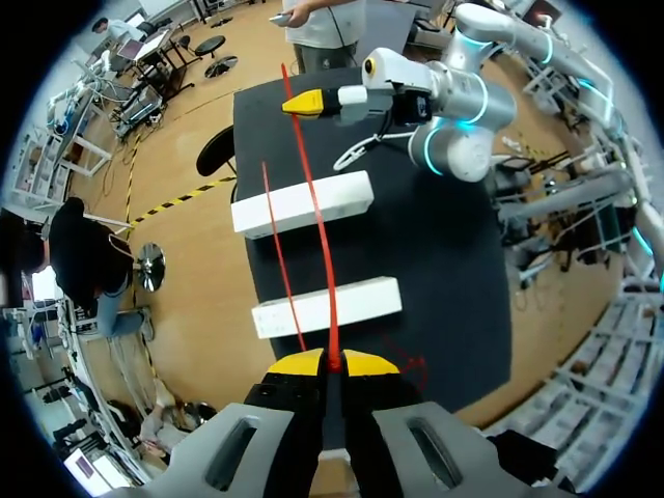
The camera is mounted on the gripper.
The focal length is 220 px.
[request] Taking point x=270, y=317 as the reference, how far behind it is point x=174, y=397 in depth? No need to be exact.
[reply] 78 centimetres
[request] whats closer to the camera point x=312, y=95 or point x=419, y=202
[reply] point x=312, y=95
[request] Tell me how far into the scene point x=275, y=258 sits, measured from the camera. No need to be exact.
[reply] 51 centimetres
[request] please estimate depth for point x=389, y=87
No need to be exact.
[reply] 20 centimetres
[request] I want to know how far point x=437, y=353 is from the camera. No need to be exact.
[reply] 50 centimetres
